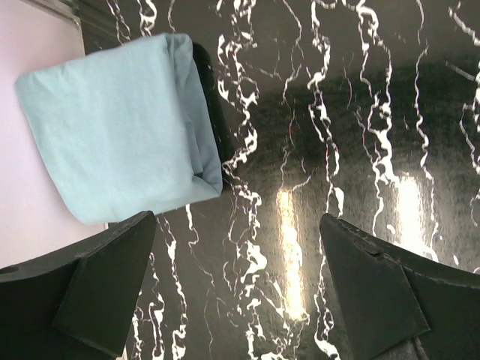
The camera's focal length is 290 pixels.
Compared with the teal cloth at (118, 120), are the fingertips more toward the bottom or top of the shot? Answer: Bottom
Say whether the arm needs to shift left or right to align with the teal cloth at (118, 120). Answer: Left
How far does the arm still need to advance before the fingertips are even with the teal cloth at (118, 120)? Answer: 200 mm
